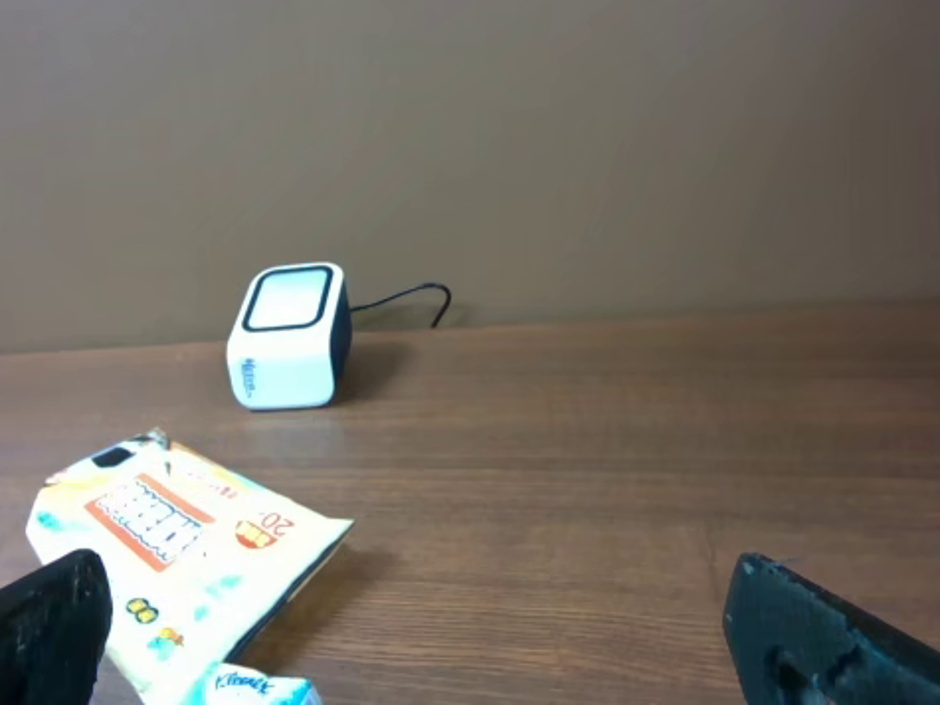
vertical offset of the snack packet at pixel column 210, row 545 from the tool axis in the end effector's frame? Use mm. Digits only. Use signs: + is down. 169
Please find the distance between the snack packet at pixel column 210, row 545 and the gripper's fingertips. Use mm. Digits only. 282
